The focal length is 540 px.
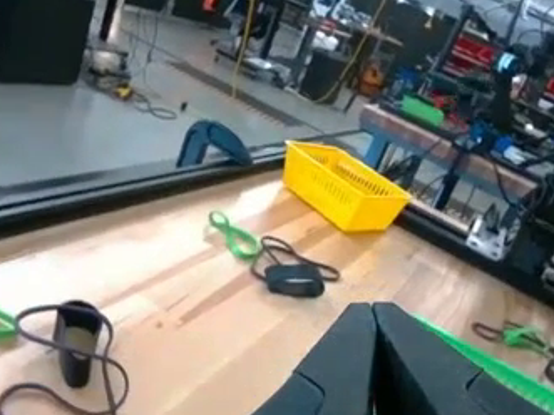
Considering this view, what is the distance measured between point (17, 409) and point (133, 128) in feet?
11.16

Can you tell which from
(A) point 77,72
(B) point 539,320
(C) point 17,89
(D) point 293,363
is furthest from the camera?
(A) point 77,72

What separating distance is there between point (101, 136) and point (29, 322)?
304.5 centimetres

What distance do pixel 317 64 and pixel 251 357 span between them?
5.40 meters

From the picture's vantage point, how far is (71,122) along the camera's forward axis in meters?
3.24

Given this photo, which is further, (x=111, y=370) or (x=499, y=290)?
(x=499, y=290)

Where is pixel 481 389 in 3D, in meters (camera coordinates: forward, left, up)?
(0.066, -0.026, -0.023)

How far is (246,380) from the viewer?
352mm

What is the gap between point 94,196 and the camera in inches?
18.76

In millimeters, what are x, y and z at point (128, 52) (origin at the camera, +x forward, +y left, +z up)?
(4907, 1277, 1337)

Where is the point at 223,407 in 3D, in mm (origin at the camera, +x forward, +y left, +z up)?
(322, 32, -120)

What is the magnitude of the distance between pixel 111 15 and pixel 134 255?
4.86 m

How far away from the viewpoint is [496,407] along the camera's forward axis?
61mm

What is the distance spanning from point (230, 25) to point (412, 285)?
19.210ft

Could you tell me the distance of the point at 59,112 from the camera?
330.8cm

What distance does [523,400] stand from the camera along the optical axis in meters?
0.06

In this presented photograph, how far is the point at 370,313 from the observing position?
0.10 m

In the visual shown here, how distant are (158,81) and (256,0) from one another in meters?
1.57

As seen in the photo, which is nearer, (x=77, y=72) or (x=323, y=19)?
(x=77, y=72)

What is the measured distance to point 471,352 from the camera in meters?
0.38

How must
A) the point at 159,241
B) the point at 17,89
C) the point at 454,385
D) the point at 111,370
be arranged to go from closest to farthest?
the point at 454,385
the point at 111,370
the point at 159,241
the point at 17,89

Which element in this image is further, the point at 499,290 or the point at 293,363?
the point at 499,290

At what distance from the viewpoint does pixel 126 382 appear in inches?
11.65
